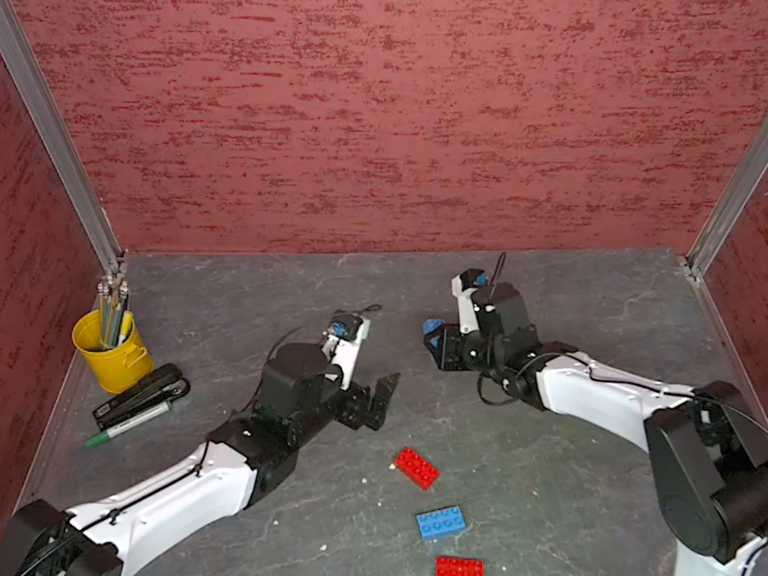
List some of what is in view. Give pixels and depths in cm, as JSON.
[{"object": "red lego brick", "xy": [448, 571], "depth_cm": 83.8}, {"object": "pencils in cup", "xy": [114, 305], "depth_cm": 94.4}, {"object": "yellow pencil cup", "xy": [117, 368], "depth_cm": 97.8}]
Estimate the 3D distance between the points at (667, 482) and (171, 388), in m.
0.766
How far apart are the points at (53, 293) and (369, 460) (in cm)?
61.7
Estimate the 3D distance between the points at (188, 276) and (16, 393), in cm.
37.4
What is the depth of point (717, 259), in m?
1.225
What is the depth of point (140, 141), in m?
1.063
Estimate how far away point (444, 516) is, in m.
0.885
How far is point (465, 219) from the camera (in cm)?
119.2
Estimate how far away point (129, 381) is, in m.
0.995
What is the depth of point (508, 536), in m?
0.883
